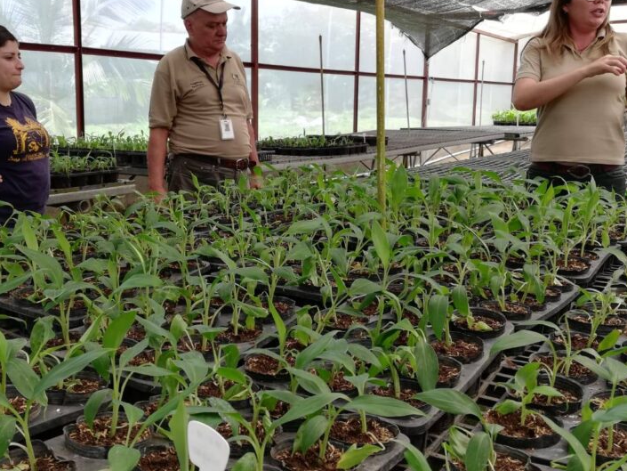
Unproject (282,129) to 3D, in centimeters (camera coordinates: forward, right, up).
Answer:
(892, -42, 143)

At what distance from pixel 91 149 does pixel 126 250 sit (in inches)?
125

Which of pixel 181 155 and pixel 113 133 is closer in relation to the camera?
pixel 181 155

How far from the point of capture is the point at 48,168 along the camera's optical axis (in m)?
2.48

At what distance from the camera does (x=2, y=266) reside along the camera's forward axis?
156 centimetres

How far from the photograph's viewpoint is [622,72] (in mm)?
1917

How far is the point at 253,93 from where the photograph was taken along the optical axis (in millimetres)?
7884

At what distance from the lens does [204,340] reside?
1.22 metres

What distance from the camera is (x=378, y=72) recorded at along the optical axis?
134 cm

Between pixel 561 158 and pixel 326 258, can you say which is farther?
pixel 561 158

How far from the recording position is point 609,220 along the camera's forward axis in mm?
1961

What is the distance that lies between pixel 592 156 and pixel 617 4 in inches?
134

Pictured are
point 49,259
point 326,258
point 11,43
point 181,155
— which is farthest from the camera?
point 181,155

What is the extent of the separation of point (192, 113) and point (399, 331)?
1.84 metres

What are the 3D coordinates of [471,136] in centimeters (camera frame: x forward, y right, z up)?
(707, 167, 104)

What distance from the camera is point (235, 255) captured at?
178 cm

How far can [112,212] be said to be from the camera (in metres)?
2.33

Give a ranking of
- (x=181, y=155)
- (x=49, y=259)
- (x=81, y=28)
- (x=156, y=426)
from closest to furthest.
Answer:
(x=156, y=426) → (x=49, y=259) → (x=181, y=155) → (x=81, y=28)

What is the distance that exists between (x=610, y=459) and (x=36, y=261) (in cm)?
107

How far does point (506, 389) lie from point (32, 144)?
191 cm

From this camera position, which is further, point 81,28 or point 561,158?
point 81,28

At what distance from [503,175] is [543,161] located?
63 centimetres

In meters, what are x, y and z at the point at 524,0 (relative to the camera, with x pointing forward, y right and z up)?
(5.21, 1.63, 1.82)
